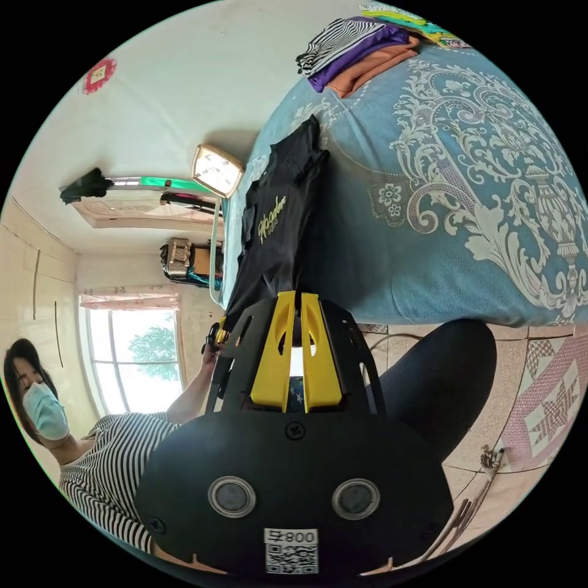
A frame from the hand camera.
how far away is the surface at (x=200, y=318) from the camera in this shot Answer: roughly 340.4 centimeters
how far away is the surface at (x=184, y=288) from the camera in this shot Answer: roughly 323.0 centimeters
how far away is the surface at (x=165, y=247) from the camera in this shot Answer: roughly 241.9 centimeters
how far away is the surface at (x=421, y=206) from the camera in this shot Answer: roughly 19.4 centimeters
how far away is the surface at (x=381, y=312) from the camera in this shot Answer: roughly 27.6 centimeters
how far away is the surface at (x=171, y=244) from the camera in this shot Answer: roughly 238.6 centimeters
